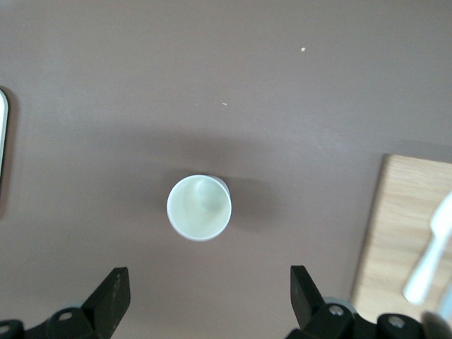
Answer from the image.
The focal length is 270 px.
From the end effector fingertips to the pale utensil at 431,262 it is 14 inches.
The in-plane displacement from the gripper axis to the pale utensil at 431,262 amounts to 11 inches to the right and 3 inches down.
